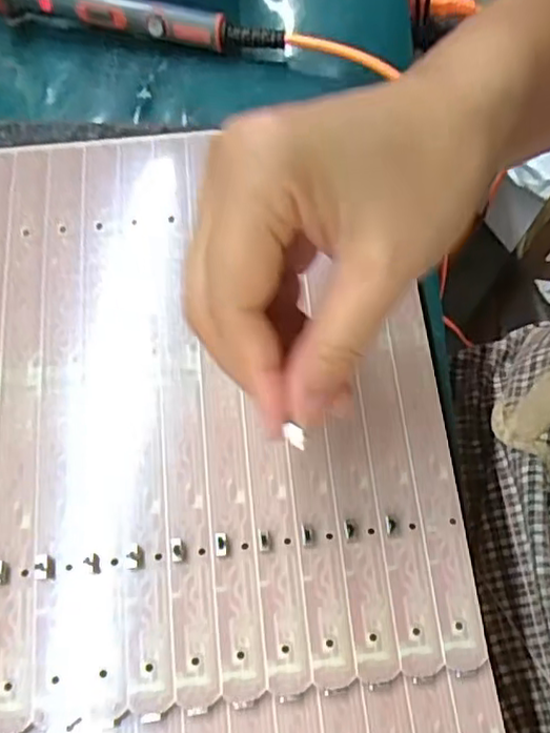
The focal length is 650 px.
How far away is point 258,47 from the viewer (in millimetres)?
434

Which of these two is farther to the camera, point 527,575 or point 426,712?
point 527,575

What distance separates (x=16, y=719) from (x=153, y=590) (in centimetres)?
6.6

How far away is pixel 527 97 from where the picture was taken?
0.23 m

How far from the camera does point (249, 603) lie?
0.810ft

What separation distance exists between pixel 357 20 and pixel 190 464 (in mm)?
414

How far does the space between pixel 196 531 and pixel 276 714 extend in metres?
0.08

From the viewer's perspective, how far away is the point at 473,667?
229mm

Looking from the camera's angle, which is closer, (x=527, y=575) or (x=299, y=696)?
(x=299, y=696)

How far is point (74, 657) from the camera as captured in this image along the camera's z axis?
242mm

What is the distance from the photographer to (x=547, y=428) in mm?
365

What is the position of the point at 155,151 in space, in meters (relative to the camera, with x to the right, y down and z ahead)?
(-0.058, -0.104, 0.370)

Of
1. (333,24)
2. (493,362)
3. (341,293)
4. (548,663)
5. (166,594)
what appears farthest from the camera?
(333,24)

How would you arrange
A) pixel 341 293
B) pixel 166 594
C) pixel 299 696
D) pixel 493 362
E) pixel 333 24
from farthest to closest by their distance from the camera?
1. pixel 333 24
2. pixel 493 362
3. pixel 166 594
4. pixel 299 696
5. pixel 341 293

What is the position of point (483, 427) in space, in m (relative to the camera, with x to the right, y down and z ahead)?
(0.138, 0.042, 0.419)

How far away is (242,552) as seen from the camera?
0.26 meters

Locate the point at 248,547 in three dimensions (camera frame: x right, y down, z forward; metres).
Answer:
(-0.011, 0.074, 0.258)

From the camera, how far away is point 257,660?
0.24 metres

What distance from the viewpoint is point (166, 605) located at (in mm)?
249

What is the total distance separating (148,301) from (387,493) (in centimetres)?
14.3

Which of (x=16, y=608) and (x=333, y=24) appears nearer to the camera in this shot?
(x=16, y=608)

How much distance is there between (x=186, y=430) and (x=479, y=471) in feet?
0.68

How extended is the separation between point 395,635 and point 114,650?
108mm
